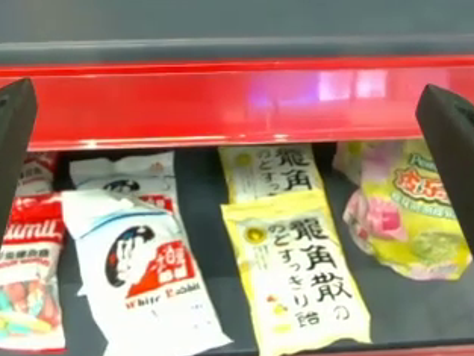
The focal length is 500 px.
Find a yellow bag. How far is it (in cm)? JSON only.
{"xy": [309, 314], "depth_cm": 50.8}
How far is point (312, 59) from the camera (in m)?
0.219
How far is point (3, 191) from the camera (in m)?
0.109
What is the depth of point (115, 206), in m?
0.534
